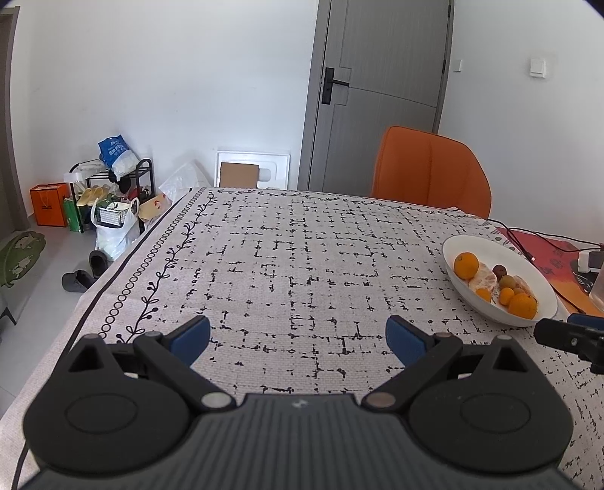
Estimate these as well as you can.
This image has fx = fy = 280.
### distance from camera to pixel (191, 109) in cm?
149

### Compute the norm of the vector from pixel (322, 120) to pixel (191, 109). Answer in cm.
82

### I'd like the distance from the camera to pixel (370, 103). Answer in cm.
150

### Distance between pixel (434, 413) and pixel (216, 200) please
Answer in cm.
50

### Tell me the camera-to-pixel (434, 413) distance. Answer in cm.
5

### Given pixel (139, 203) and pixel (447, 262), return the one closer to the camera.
pixel (447, 262)

